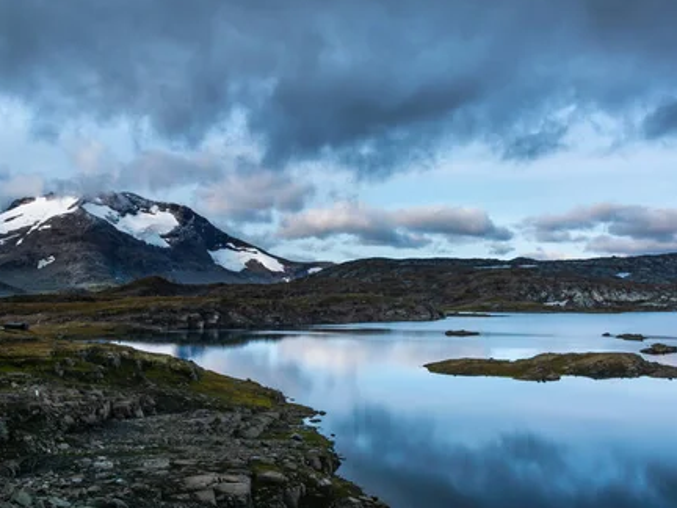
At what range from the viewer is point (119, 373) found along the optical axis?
75.9 m

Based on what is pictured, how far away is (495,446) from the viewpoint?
60.9m

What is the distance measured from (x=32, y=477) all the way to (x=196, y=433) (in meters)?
19.1

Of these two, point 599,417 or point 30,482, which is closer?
point 30,482

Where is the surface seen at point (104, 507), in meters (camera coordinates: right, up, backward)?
(-9.68, -10.52, -29.82)

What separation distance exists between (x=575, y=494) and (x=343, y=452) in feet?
65.2

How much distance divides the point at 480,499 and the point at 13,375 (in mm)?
40771

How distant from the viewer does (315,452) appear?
5046 centimetres

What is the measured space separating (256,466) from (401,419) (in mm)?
35243

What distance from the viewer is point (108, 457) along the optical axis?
1640 inches

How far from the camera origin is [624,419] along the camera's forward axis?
7121cm

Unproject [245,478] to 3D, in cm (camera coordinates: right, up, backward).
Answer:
(-486, -1186, -3722)

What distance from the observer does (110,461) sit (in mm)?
39676

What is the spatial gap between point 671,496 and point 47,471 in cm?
3838

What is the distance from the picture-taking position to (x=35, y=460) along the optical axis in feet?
130

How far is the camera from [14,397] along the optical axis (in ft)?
166

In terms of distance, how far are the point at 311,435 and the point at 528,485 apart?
2075 cm

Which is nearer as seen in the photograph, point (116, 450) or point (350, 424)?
point (116, 450)

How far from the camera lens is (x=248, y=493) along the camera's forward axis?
3608cm

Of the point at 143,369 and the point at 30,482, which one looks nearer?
the point at 30,482

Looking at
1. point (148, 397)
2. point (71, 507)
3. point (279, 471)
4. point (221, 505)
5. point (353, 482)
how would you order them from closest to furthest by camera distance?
point (71, 507) < point (221, 505) < point (279, 471) < point (353, 482) < point (148, 397)

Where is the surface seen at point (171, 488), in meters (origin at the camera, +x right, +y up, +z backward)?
(-8.06, -11.39, -34.59)

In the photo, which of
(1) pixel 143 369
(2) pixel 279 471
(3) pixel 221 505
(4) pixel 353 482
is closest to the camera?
(3) pixel 221 505
